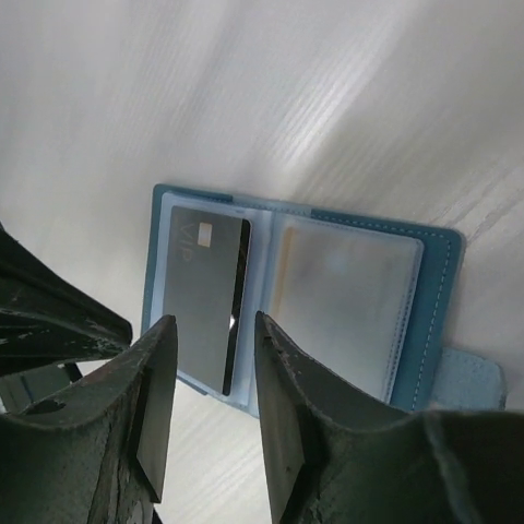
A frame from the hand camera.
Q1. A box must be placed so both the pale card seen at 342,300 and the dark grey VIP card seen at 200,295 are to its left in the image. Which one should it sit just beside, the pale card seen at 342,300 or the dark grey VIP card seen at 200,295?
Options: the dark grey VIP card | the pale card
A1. the pale card

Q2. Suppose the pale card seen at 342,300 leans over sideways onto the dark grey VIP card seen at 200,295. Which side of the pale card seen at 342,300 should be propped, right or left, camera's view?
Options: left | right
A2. left

